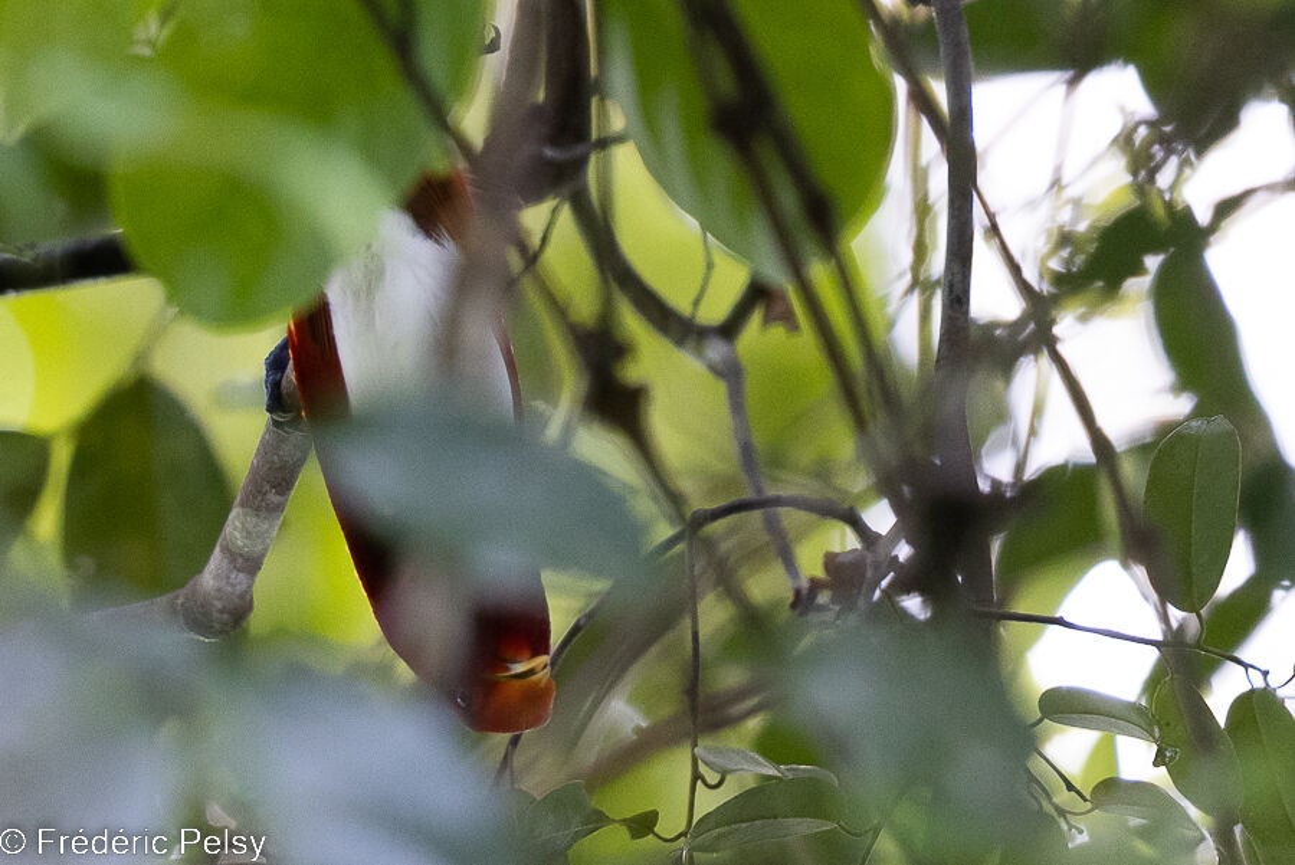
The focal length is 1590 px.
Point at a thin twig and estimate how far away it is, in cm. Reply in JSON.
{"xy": [1118, 636], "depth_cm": 44.5}
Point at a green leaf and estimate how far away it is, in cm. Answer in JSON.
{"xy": [482, 491], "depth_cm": 32.0}
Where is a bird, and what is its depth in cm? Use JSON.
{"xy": [356, 377], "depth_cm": 44.6}
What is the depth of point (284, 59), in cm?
40.8
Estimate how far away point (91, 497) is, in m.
0.60
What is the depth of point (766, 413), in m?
0.65
